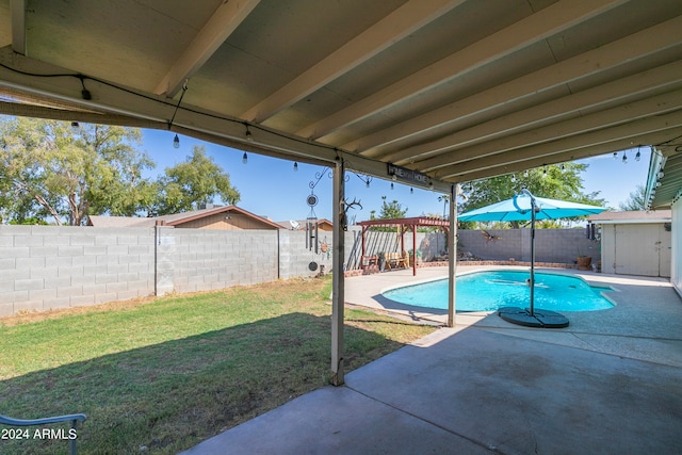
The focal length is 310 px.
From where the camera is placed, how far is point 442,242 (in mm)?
17562

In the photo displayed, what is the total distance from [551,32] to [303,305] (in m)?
6.35

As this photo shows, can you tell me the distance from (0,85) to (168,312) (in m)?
5.44

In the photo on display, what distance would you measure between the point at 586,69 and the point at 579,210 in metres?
4.78

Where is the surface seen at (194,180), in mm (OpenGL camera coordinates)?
(-11685, 3739, -24547)

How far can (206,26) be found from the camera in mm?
1531

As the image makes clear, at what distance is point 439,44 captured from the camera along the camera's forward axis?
175cm

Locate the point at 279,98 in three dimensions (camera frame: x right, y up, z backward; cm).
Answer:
(-44, 93, -221)

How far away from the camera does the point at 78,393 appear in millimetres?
2934

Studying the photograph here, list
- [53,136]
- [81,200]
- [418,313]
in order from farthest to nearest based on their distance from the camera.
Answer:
[81,200]
[53,136]
[418,313]

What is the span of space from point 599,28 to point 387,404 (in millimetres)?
2970

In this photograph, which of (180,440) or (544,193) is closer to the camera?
(180,440)

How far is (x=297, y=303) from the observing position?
7.13 metres

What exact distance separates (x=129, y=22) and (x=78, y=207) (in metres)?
22.0

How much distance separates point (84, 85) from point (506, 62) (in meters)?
2.48

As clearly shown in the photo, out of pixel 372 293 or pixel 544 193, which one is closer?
pixel 372 293

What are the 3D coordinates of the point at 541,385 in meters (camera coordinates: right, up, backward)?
(1.95, -1.53, -2.99)

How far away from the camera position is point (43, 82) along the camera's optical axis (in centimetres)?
158

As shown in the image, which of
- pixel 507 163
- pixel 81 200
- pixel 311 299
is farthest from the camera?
pixel 81 200

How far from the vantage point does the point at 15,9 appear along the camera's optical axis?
1194 mm

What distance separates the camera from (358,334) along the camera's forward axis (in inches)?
184

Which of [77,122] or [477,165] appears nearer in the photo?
[77,122]

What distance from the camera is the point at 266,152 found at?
9.02ft
